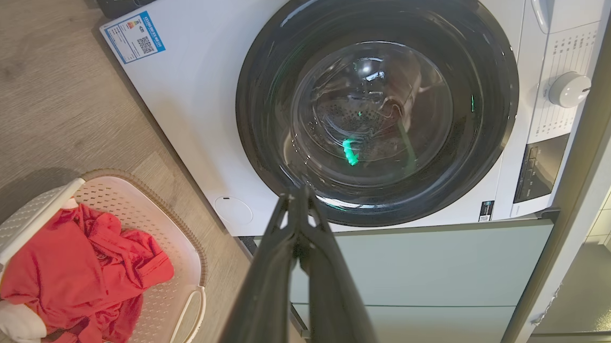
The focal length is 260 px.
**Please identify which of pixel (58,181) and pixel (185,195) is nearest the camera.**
pixel (58,181)

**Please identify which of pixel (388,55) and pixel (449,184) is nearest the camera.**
pixel (388,55)

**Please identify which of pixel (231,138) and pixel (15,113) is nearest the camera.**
pixel (15,113)

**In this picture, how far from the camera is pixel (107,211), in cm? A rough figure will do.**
42cm

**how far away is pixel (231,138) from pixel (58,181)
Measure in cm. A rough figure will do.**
30cm

